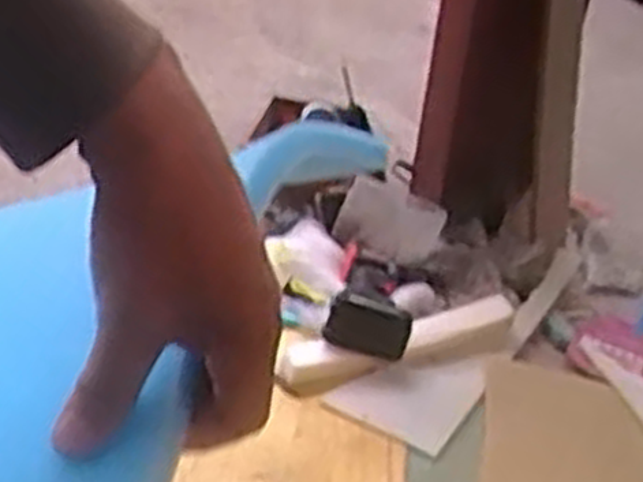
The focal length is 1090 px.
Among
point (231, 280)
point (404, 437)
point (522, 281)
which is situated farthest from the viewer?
point (522, 281)

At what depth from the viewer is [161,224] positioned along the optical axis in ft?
1.38

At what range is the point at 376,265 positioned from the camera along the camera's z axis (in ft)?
5.21

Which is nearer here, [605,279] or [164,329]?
[164,329]

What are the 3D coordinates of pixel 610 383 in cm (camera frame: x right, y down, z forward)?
(37.6, 18.5, 144.4)

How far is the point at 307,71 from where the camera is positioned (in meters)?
2.16

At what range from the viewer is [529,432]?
137.9cm

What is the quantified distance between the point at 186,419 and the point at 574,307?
1227 mm

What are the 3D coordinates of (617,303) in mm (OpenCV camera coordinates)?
(434, 92, 1628)

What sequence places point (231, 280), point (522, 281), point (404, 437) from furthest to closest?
point (522, 281) > point (404, 437) > point (231, 280)

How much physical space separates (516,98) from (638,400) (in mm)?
464

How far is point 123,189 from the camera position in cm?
41.6

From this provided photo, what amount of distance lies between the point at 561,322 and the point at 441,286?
175 millimetres

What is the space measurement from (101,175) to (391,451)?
1010 millimetres

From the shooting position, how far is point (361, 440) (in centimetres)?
137.8

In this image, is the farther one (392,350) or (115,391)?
(392,350)

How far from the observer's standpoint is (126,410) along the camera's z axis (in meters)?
0.44

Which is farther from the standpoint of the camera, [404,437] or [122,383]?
[404,437]

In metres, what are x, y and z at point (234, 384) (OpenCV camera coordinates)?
(-0.036, 0.059, 0.446)

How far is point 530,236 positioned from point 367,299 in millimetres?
275

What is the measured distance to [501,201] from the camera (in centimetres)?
175.4

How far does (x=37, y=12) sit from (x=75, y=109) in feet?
0.12

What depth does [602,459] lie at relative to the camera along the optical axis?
1353mm
